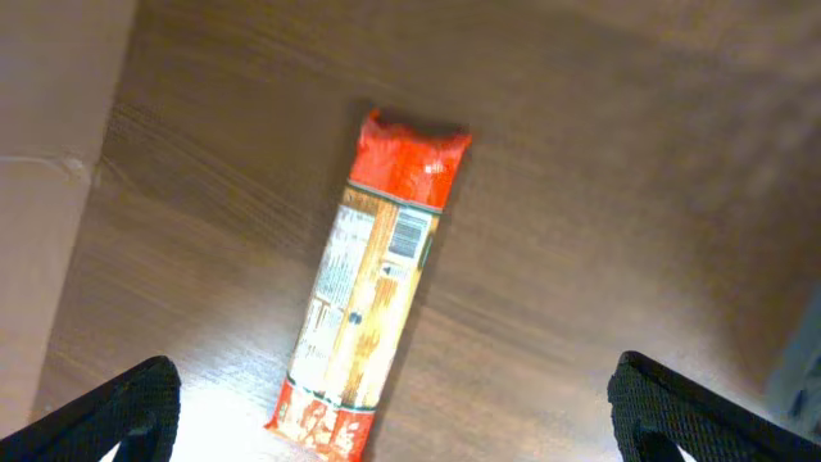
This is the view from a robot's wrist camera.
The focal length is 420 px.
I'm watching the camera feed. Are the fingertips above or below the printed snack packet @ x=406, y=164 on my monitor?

Below.

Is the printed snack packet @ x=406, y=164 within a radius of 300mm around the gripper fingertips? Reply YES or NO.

YES.

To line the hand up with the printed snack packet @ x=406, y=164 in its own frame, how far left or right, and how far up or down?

4mm to the left, then 25mm down.

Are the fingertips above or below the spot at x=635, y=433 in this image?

Above.

